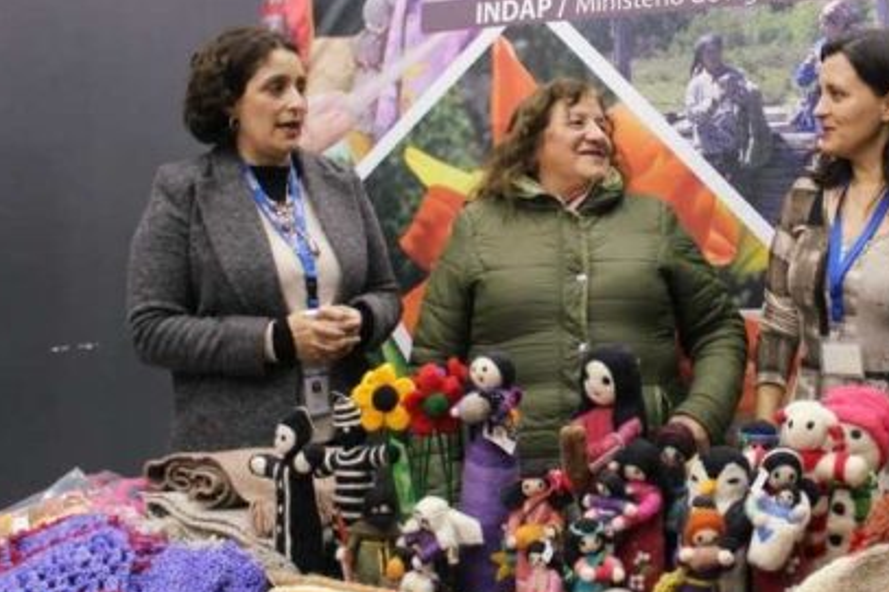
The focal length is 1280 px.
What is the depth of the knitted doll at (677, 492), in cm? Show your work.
Opposite edges: (660, 430), (671, 561)
Physical size ≈ 18.7 cm
Size in the image = √((671 - 660)² + (561 - 430)²) = 131 px
Depth = focal length × physical size / size in the image = 1280 × 18.7 / 131 = 182.7 cm
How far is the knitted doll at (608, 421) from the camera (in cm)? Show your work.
Opposite edges: (623, 348), (580, 496)
Physical size ≈ 23.4 cm
Size in the image = √((623 - 580)² + (496 - 348)²) = 154 px
Depth = focal length × physical size / size in the image = 1280 × 23.4 / 154 = 194.5 cm
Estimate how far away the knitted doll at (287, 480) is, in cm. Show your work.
Opposite edges: (294, 409), (317, 573)
Physical size ≈ 26.0 cm
Size in the image = √((317 - 294)² + (573 - 409)²) = 166 px
Depth = focal length × physical size / size in the image = 1280 × 26.0 / 166 = 200.5 cm
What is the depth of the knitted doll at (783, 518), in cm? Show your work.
Opposite edges: (776, 447), (780, 571)
Physical size ≈ 15.8 cm
Size in the image = √((780 - 776)² + (571 - 447)²) = 124 px
Depth = focal length × physical size / size in the image = 1280 × 15.8 / 124 = 163.1 cm
